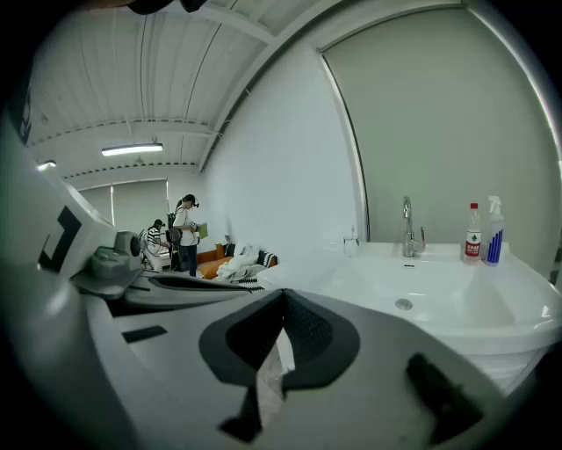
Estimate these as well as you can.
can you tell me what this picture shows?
it's a wide fisheye view of a room with a white sink on the right, grey gripper parts up close, and a couple of people in the background.
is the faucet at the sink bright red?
no, the faucet is a silvery metal color.
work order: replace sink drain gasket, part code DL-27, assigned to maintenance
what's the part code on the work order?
it's DL-27.
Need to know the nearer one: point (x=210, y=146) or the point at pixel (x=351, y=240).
the point at pixel (x=351, y=240)
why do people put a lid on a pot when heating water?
the lid traps heat so the water boils faster.
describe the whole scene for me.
a fisheye camera looks over a grey gripper toward a white sink with a metal faucet and two bottles on its edge. on the left, further back, two people are in the room near a pile of fabric. the walls are pale and there's a lit light fixture on the ceiling.
